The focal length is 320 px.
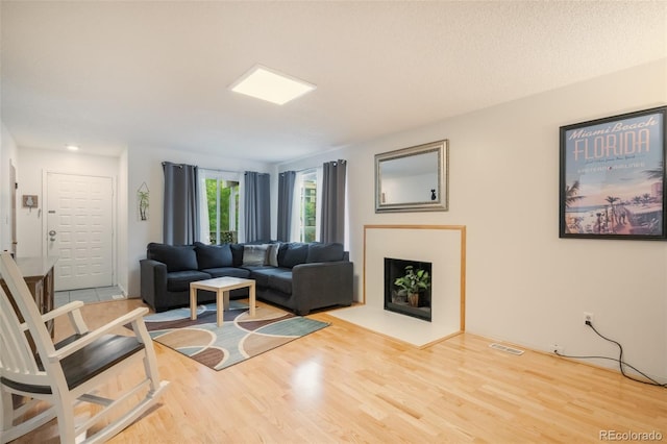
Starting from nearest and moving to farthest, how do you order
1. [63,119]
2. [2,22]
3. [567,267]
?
1. [2,22]
2. [567,267]
3. [63,119]

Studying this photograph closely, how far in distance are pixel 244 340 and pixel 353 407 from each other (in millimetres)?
1499

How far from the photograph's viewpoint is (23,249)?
16.6 feet

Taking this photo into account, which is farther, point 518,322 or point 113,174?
point 113,174

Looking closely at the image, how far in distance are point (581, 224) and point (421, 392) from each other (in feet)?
6.29

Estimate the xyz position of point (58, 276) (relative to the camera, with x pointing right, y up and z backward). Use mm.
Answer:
(-4600, -916, -5371)

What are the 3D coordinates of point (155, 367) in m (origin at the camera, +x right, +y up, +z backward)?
(-1.14, -0.93, -2.06)

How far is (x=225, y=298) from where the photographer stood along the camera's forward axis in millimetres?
4195

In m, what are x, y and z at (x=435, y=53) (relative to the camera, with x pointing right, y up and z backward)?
(0.70, 1.16, -2.21)

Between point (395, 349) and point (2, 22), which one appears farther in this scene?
point (395, 349)

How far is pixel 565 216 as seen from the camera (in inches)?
108

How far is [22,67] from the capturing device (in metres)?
2.40

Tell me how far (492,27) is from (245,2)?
4.71ft

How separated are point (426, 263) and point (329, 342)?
62.4 inches

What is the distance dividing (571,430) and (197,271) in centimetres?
448

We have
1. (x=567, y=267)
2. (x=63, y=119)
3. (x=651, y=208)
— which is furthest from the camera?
(x=63, y=119)

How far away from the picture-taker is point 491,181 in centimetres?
327

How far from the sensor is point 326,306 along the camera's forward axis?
438 centimetres

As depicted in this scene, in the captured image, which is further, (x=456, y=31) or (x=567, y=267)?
(x=567, y=267)

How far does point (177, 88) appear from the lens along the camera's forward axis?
279 cm

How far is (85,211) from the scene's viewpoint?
18.5ft

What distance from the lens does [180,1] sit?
5.54 ft

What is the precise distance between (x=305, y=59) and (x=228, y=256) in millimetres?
3771
